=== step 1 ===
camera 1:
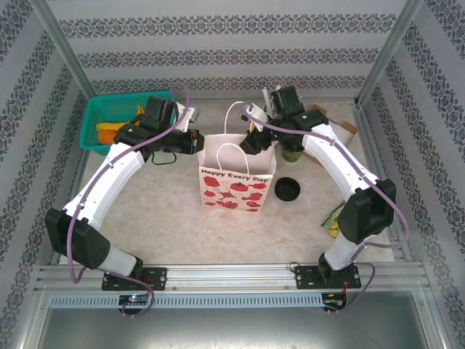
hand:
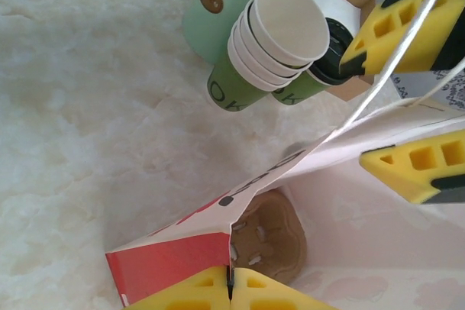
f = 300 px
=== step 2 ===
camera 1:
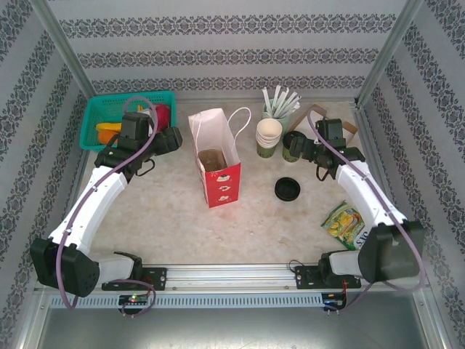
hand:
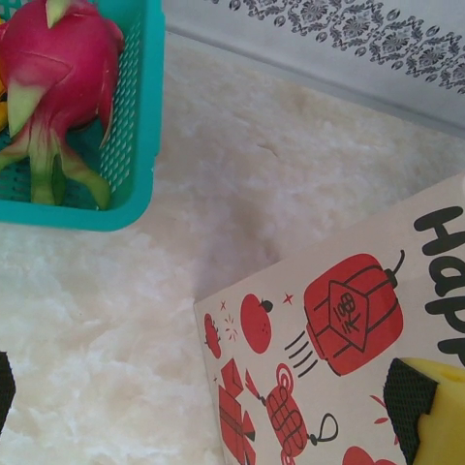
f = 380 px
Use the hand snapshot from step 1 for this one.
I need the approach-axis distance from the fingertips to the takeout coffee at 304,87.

0.338m

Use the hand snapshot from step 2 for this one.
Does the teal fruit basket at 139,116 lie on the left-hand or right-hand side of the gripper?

Left

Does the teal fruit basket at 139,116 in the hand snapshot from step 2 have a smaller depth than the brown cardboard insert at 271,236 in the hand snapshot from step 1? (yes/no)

Yes

